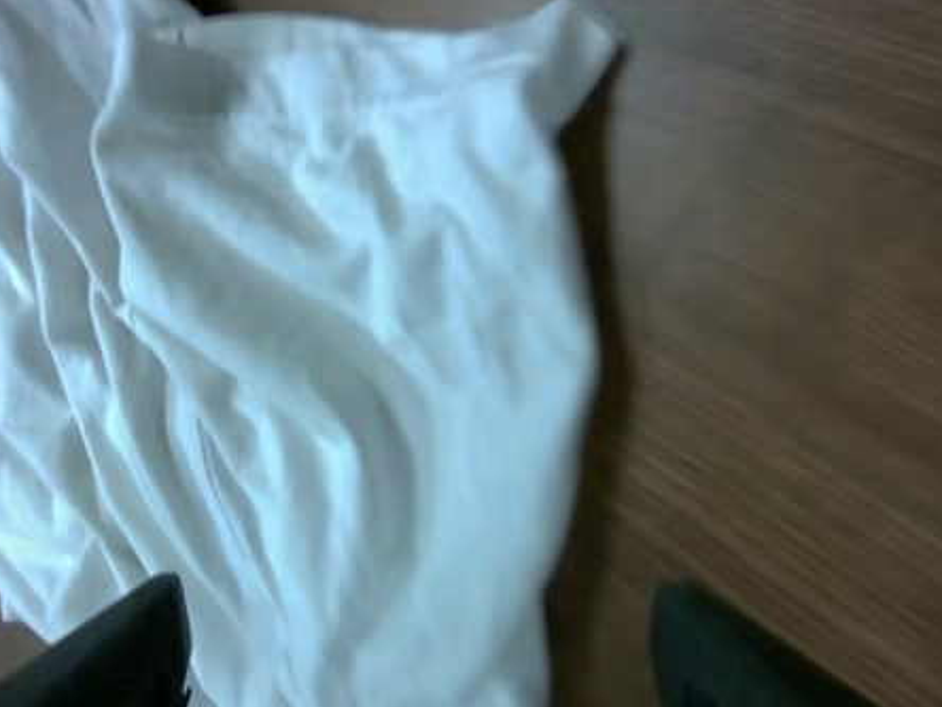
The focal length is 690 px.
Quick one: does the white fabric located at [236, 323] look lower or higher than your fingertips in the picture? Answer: higher
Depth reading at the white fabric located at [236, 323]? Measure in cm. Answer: 20.7
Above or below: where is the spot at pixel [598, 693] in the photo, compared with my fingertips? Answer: below
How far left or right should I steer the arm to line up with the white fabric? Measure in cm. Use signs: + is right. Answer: -6.0
